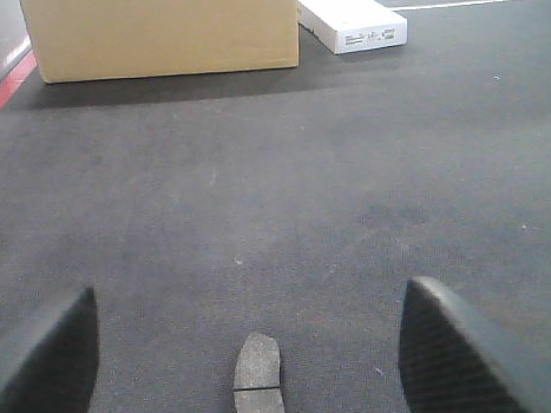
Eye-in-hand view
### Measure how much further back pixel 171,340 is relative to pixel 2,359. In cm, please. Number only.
37.4

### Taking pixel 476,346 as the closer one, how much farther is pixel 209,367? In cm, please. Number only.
34.4

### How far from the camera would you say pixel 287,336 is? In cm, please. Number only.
46.2

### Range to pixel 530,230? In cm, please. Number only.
56.4

